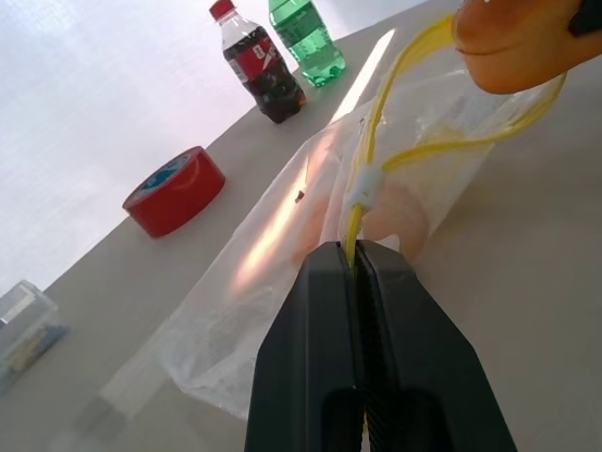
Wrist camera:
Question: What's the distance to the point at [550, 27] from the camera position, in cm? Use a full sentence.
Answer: Seen from the camera, the point at [550, 27] lies at a depth of 13 centimeters.

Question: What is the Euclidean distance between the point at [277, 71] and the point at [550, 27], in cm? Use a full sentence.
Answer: The segment joining the point at [277, 71] and the point at [550, 27] has a length of 44 centimeters.

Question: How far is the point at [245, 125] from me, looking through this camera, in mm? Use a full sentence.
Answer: In camera coordinates, the point at [245, 125] has a depth of 665 millimeters.

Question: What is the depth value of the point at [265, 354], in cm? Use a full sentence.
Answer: The point at [265, 354] lies at roughly 7 centimeters from the camera.

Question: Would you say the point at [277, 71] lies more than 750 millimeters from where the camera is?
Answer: no

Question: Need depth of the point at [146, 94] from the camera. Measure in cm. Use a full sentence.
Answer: The point at [146, 94] appears at a camera distance of 79 centimeters.

